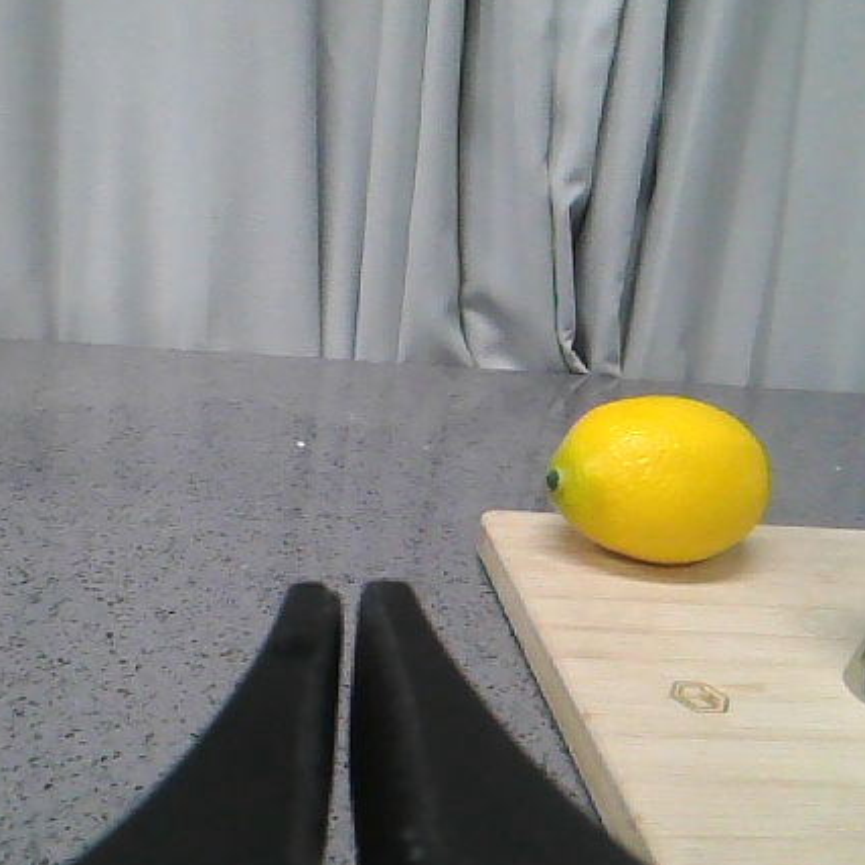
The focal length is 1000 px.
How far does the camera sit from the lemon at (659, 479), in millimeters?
approximately 366 millimeters
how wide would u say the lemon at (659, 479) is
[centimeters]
approximately 8.2 centimeters
